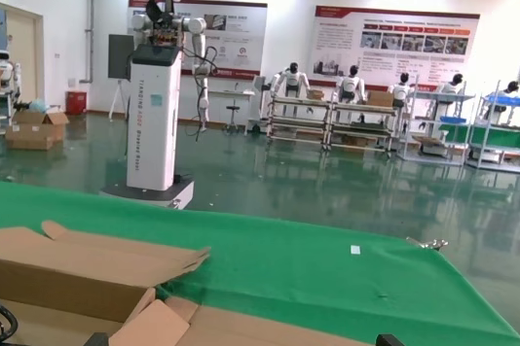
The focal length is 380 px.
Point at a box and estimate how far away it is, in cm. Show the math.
Location: (34, 129)
Edge pixels: (7, 129), (63, 131)
Span in pixels = sqrt((63 - 7)**2 + (131 - 129)**2) = 56 px
True span ~ 69.7 cm
Depth = focal length * true span / span in pixels = 380 * 69.7 / 56 = 473.0 cm
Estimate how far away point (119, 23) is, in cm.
685.1
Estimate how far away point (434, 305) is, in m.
0.53
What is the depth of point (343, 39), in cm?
626.0
